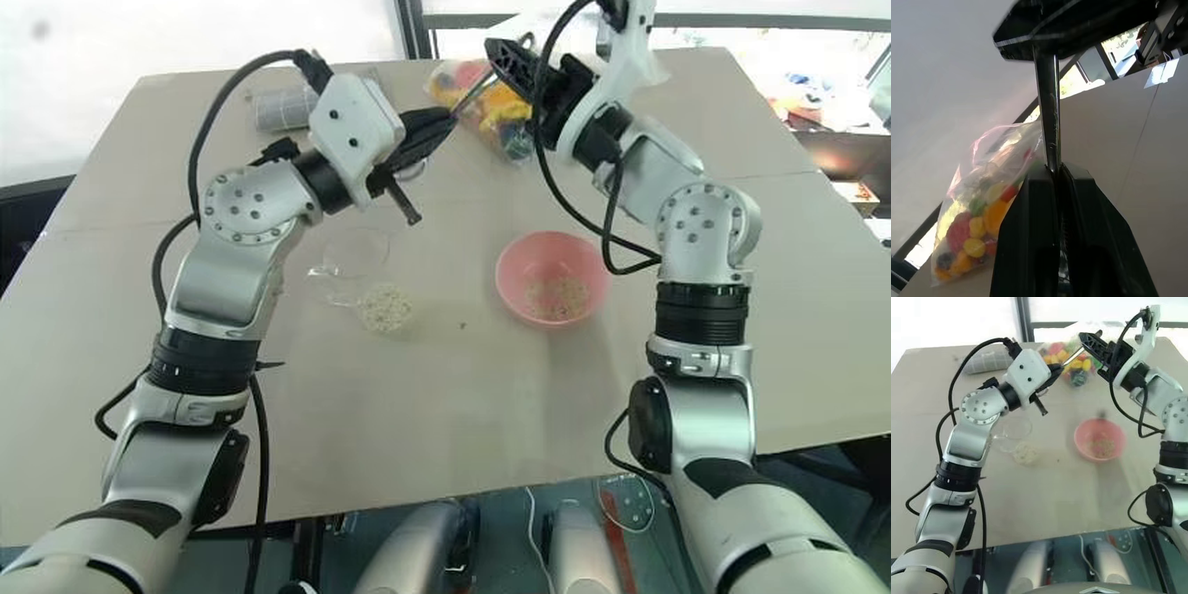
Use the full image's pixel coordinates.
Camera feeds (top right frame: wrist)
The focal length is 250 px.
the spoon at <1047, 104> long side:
0.040 m
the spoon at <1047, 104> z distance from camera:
0.083 m
